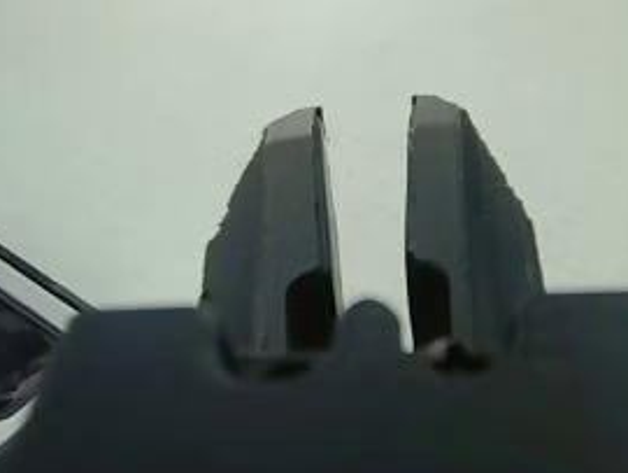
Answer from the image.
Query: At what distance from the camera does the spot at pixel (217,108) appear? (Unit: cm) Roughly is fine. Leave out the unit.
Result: 33
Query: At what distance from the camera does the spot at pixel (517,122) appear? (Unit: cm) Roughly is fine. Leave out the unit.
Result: 34
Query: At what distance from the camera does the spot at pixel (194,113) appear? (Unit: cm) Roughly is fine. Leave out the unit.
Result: 32
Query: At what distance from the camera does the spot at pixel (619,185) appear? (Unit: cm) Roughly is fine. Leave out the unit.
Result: 31
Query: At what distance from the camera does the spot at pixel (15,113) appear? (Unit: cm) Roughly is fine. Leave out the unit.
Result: 31
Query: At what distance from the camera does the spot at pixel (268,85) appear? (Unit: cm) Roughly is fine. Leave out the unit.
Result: 35
